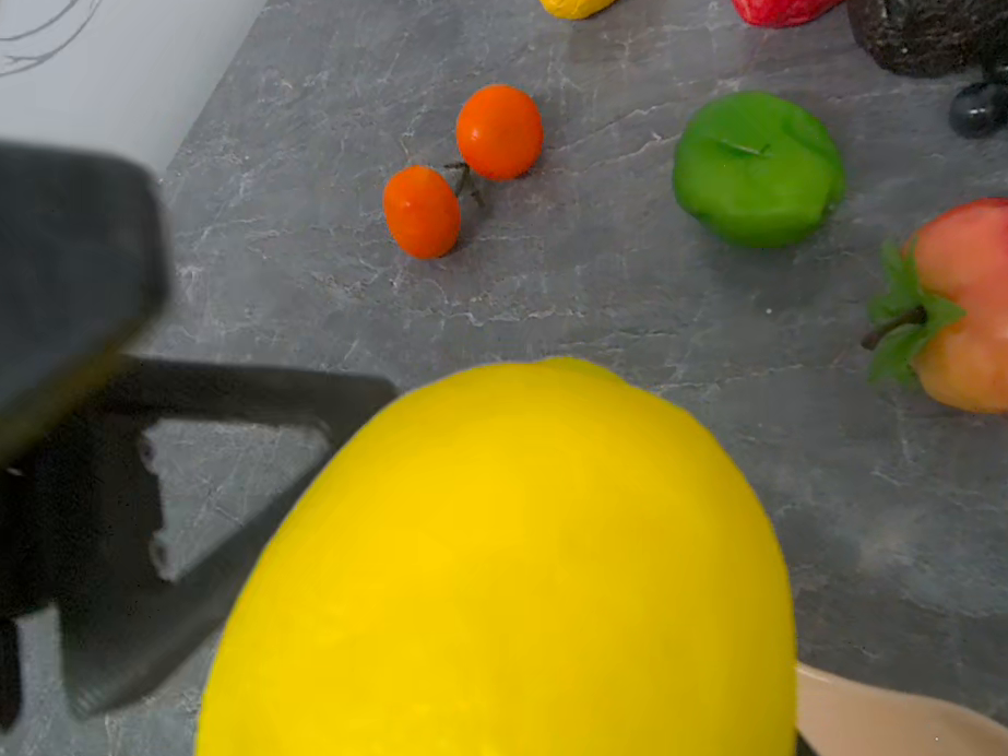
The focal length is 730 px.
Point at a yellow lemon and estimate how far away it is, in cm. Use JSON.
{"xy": [426, 719], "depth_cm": 6.5}
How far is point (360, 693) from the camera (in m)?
0.067
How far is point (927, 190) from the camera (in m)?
0.270
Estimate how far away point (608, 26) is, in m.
0.396
